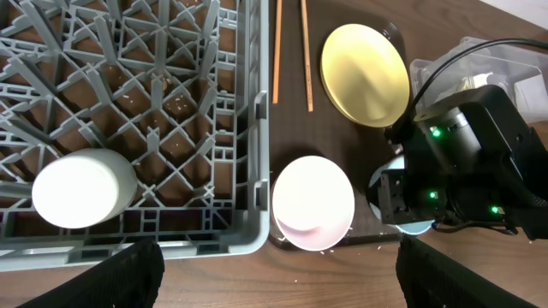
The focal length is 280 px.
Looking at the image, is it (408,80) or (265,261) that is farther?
(408,80)

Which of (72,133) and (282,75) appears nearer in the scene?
(72,133)

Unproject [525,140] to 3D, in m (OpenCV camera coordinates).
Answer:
(0.201, -0.011, 0.222)

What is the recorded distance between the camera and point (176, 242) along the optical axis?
26.4cm

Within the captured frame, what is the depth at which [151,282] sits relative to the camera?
88 mm

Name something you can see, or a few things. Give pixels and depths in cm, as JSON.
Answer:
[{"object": "grey dish rack", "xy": [171, 94], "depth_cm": 34.4}, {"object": "yellow plate", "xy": [364, 62], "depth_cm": 49.0}, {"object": "white cup", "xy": [81, 188], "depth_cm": 21.4}, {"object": "white bowl", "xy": [312, 201], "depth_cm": 40.2}, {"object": "chopsticks", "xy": [277, 51], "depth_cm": 41.8}]

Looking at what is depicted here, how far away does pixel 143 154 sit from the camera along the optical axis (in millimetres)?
326

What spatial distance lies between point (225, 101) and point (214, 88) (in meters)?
0.086

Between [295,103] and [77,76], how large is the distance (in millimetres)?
277

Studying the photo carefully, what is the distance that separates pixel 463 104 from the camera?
0.224m

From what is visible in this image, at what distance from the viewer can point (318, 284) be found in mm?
391

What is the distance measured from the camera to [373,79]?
1.617ft

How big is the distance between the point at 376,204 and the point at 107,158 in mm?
334

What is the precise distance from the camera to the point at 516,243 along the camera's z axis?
579 millimetres

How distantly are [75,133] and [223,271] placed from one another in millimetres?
233

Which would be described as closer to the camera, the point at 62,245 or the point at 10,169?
the point at 62,245

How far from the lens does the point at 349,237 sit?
0.420 metres

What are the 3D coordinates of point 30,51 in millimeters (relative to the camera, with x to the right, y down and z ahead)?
(-262, -110, 294)
